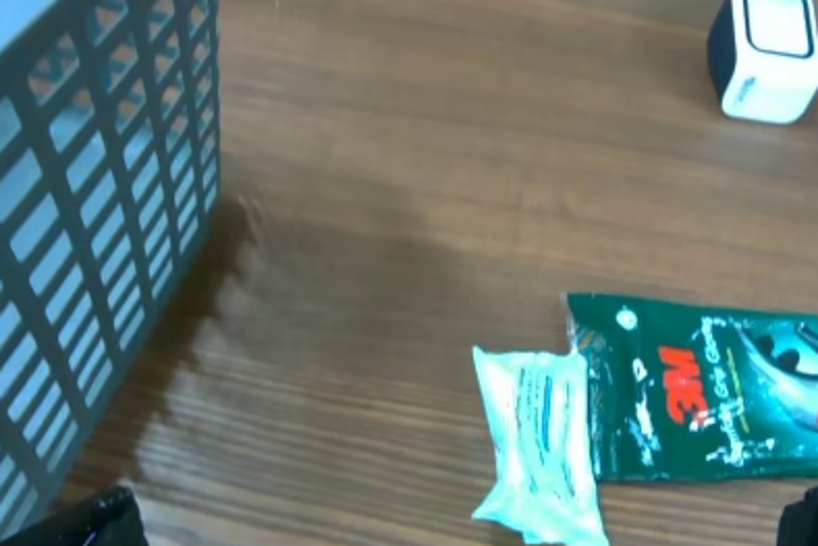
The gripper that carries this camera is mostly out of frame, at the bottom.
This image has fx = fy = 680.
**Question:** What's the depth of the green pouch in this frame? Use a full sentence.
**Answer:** Measured from the camera, the green pouch is 465 mm away.

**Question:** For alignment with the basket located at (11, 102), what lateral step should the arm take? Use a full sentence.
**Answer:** Lining my fingers up with the basket takes a sideways move of 149 mm left.

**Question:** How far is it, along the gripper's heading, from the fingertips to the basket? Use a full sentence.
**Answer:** Projected onto the approach axis, the distance from the fingertips to the basket comes to 149 mm.

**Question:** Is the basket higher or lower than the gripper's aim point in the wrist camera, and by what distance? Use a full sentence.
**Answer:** In the wrist view, the vertical jog that puts the tool tip in line with the basket is 30 mm up.

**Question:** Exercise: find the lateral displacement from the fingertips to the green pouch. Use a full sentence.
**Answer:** I need to move sideways to line up with the green pouch, and the move is 182 mm right.

